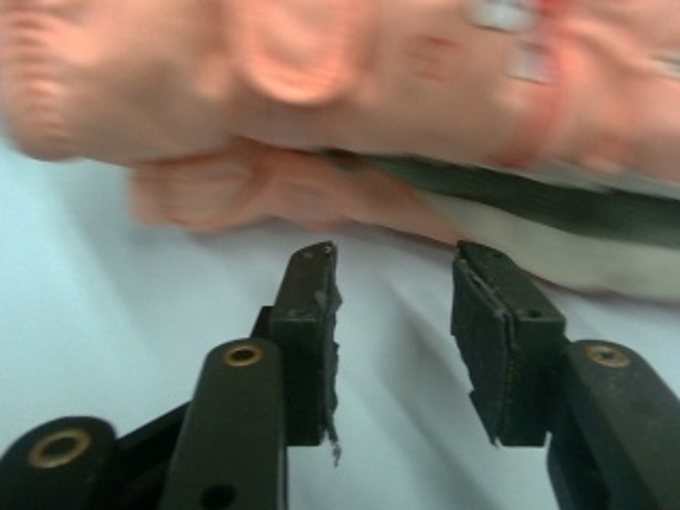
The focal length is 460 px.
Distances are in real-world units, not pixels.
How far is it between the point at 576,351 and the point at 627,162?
0.222 feet

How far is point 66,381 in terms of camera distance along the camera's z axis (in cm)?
13.8

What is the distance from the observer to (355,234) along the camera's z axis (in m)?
0.15

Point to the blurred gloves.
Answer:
[332, 73]

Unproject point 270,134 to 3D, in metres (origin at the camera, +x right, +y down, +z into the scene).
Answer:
(-0.018, -0.032, 0.123)

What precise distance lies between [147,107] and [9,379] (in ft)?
0.30

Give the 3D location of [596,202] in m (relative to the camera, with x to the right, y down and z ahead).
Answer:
(0.070, -0.014, 0.123)

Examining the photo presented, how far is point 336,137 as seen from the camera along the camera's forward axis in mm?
120

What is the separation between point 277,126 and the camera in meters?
0.12

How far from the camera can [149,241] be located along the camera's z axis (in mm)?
161

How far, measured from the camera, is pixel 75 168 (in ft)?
0.59

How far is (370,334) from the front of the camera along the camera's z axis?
0.14 meters

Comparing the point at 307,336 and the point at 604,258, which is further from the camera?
the point at 604,258

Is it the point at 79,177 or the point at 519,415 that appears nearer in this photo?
the point at 519,415

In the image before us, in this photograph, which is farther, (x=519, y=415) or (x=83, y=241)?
(x=83, y=241)

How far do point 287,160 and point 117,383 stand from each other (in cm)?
8.2

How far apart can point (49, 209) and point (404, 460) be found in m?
0.15

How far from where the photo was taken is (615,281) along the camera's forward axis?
11.9 cm
